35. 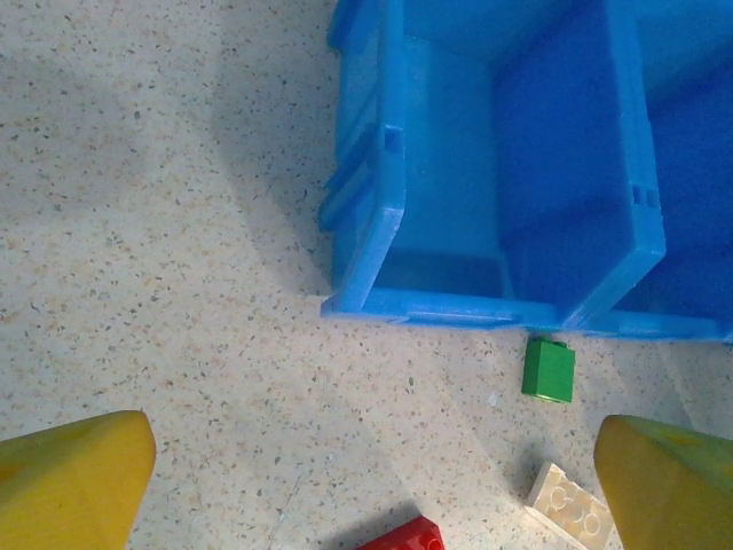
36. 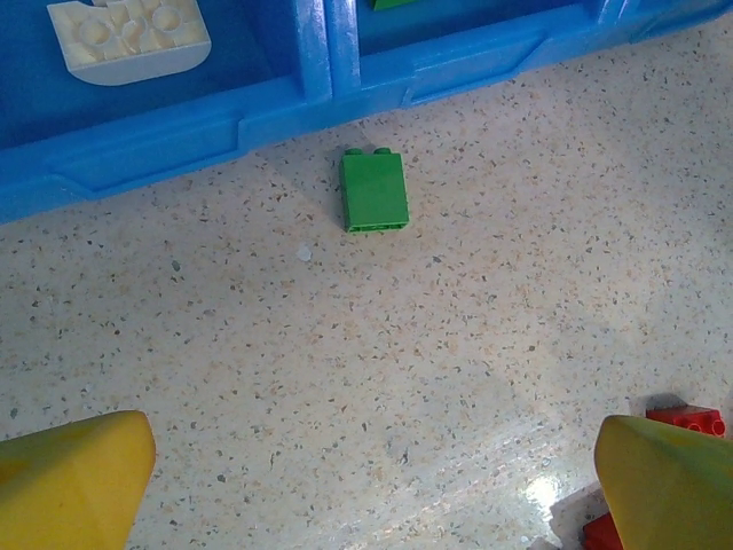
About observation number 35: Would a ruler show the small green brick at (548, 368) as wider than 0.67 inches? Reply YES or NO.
YES
